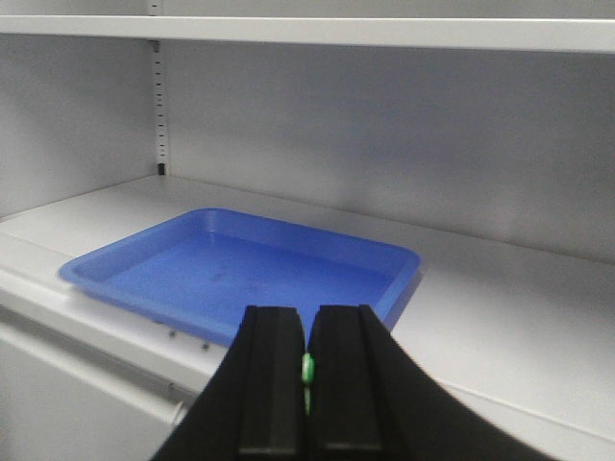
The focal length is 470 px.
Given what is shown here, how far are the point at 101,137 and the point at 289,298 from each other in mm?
528

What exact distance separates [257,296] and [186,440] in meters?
0.444

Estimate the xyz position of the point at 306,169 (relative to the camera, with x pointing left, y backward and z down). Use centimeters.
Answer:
(0.1, -82.2, -7.9)

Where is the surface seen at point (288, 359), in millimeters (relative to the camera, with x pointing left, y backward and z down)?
(4, -96, 29)

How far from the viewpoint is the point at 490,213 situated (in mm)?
695

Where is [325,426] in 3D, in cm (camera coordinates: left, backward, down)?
(-0.3, -8.0, 3.5)

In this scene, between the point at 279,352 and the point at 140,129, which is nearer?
the point at 279,352

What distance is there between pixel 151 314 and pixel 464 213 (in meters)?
0.478

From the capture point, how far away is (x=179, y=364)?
1.371 ft

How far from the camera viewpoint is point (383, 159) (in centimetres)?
75.0

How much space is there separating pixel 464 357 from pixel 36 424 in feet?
1.601

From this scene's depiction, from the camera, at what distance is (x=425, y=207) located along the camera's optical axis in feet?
2.428

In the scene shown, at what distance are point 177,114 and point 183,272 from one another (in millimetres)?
459

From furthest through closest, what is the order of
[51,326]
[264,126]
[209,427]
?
[264,126] > [51,326] > [209,427]

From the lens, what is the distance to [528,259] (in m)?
0.636

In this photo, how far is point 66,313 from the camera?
0.484m

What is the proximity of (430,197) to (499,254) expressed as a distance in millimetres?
136

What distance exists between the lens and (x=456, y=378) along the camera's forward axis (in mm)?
401

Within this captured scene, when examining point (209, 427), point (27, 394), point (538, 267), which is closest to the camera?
point (209, 427)

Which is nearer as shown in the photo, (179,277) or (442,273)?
(179,277)

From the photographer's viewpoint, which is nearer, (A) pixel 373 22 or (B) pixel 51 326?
(A) pixel 373 22

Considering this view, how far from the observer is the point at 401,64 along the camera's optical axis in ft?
2.296

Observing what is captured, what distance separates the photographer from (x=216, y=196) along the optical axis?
852 millimetres
